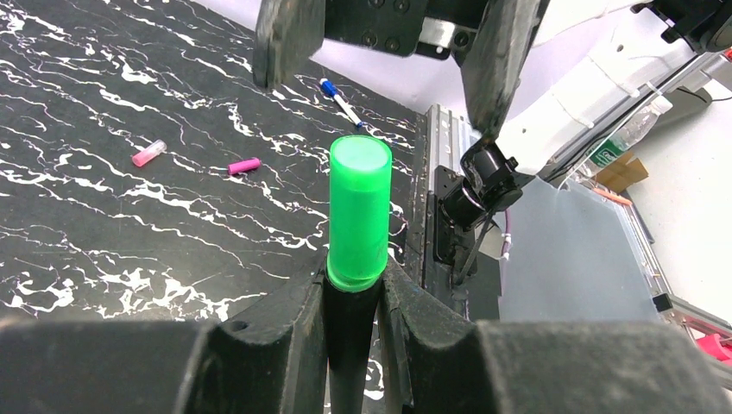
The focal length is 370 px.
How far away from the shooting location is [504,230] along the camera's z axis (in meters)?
0.63

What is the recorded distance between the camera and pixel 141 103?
18.12 inches

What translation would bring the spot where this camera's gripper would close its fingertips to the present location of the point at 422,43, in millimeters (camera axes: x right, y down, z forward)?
(30, -90, 12)

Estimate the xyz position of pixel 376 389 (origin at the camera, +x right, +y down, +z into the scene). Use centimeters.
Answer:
(1.8, 18.2, 37.9)

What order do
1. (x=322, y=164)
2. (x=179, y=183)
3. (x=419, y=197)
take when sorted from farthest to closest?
(x=419, y=197) > (x=322, y=164) > (x=179, y=183)

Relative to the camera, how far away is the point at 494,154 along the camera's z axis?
1.579ft

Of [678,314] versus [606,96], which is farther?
[678,314]

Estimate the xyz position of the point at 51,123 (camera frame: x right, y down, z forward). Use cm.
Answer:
(-32.8, -9.3, 39.3)

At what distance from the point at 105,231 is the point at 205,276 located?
0.10 meters

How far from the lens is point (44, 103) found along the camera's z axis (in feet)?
1.32

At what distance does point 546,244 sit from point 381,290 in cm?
63.9

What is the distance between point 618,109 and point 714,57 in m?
0.14

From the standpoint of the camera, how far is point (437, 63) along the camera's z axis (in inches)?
27.75

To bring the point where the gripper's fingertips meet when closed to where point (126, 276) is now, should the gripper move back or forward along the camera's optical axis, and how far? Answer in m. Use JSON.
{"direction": "forward", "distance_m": 0.189}

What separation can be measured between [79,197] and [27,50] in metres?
0.22

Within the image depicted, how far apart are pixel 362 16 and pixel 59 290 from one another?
1.094 feet

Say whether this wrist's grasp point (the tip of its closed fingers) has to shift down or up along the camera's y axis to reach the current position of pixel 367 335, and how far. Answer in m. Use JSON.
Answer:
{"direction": "down", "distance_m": 0.023}

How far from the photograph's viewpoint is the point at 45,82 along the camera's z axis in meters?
0.42

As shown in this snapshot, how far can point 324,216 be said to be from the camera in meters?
0.48

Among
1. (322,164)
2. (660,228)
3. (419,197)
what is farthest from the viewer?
(660,228)

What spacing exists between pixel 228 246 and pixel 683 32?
0.48m

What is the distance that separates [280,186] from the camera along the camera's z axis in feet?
1.57

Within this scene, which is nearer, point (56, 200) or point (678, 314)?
point (56, 200)

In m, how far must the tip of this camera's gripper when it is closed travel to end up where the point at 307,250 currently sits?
0.30

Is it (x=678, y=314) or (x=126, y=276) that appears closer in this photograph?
(x=126, y=276)

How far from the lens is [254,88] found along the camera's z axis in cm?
56.8

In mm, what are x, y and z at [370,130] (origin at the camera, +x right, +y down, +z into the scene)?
(20, -136, 634)
